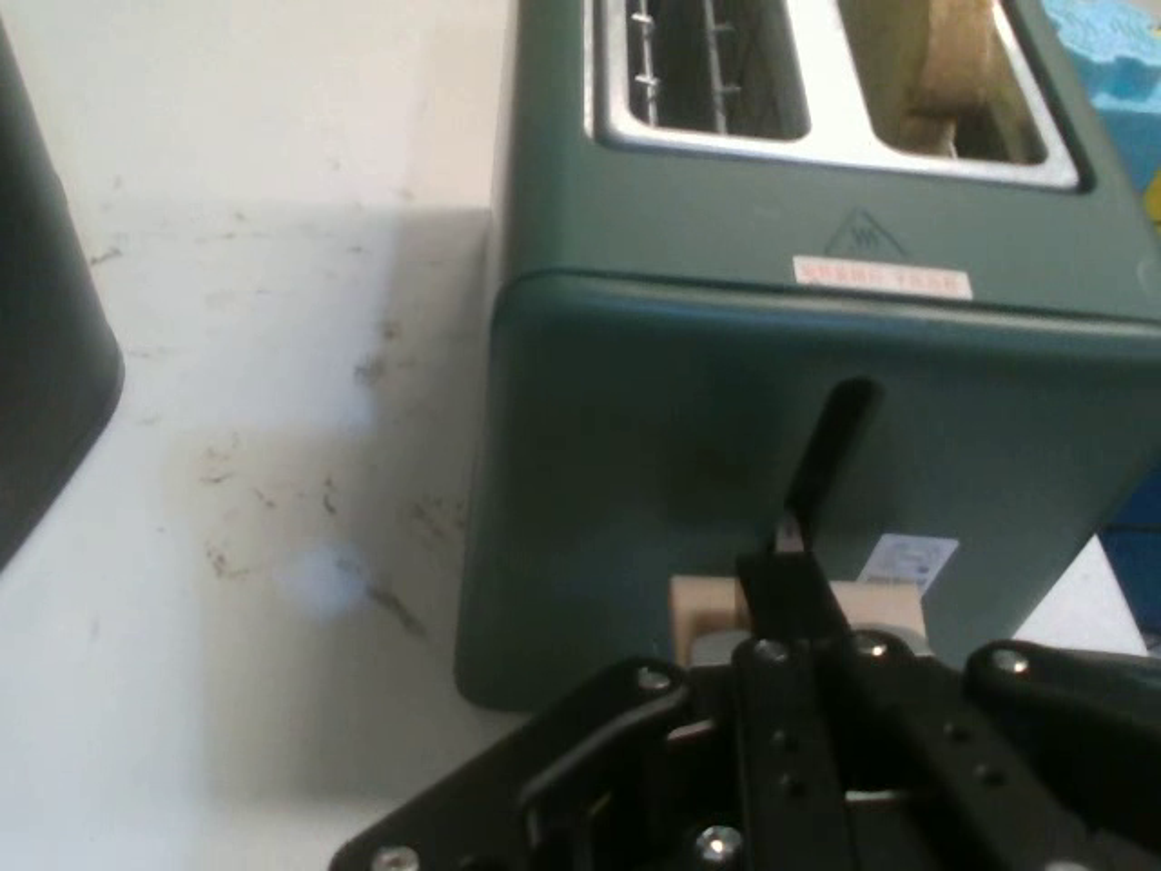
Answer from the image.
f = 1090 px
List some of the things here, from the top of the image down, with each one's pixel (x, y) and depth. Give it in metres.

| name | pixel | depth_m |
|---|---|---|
| green toaster | [753, 262] | 0.185 |
| black plastic object | [60, 362] | 0.307 |

